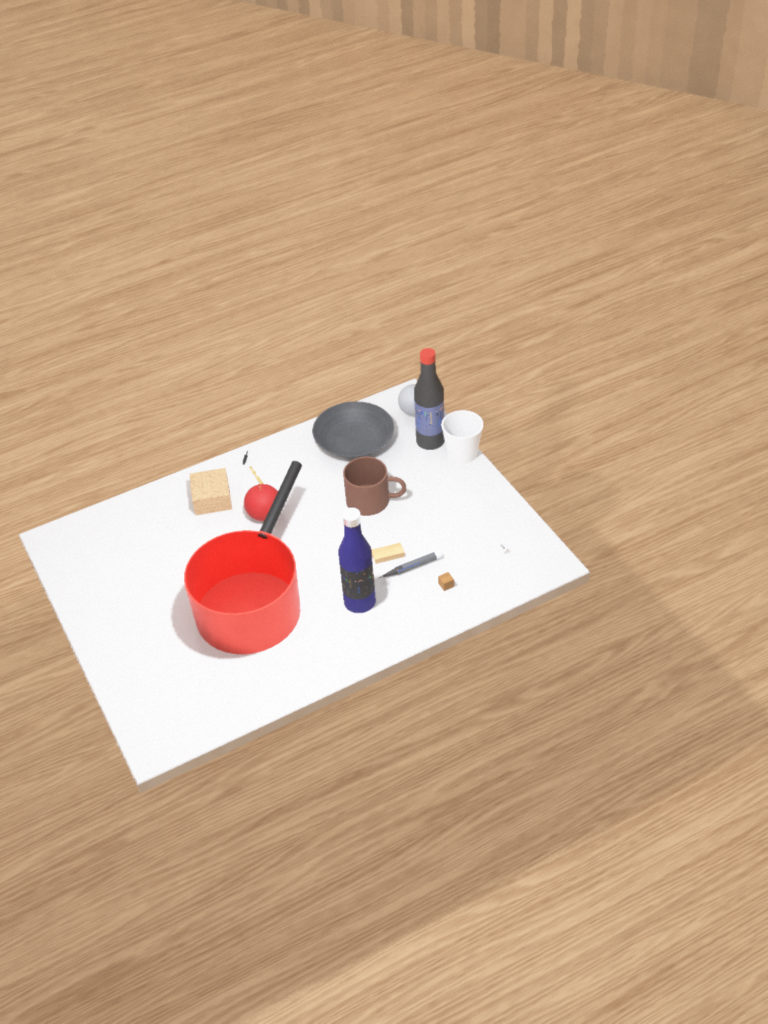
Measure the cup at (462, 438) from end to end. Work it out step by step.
Real size ≈ 10.6 cm
Edges: (462, 411), (462, 463)
Apparent size = 463 - 411 = 52 px
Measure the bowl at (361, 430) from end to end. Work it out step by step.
Real size ≈ 16.8 cm
Edges: (312, 430), (393, 430)
Apparent size = 393 - 312 = 81 px
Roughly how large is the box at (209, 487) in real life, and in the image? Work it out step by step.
Real size ≈ 8.5 cm
Edges: (207, 471), (213, 512)
Apparent size = √((213 - 207)² + (512 - 471)²) = 41 px
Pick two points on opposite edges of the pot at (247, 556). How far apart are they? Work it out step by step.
Real size ≈ 18.6 cm
Edges: (191, 556), (294, 557)
Apparent size = √((294 - 191)² + (557 - 556)²) = 103 px
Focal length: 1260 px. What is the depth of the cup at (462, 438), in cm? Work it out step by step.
Depth = focal length × real size / apparent size = 1260 × 10.6 / 52 = 256.8 cm
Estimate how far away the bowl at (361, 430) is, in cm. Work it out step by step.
Depth = focal length × real size / apparent size = 1260 × 16.8 / 81 = 261.3 cm
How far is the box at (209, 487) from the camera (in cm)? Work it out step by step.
Depth = focal length × real size / apparent size = 1260 × 8.5 / 41 = 261.2 cm
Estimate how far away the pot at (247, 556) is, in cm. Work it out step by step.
Depth = focal length × real size / apparent size = 1260 × 18.6 / 103 = 227.5 cm
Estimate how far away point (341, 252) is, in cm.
441.3
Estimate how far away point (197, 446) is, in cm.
375.1
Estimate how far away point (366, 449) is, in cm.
260.3
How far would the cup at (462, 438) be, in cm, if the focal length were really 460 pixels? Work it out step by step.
Depth = focal length × real size / apparent size = 460 × 10.6 / 52 = 93.8 cm
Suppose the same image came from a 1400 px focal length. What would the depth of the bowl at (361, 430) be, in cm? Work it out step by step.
Depth = focal length × real size / apparent size = 1400 × 16.8 / 81 = 290.4 cm
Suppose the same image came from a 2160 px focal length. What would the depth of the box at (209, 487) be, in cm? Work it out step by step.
Depth = focal length × real size / apparent size = 2160 × 8.5 / 41 = 447.8 cm
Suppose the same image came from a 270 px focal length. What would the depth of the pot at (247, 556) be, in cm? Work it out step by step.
Depth = focal length × real size / apparent size = 270 × 18.6 / 103 = 48.8 cm
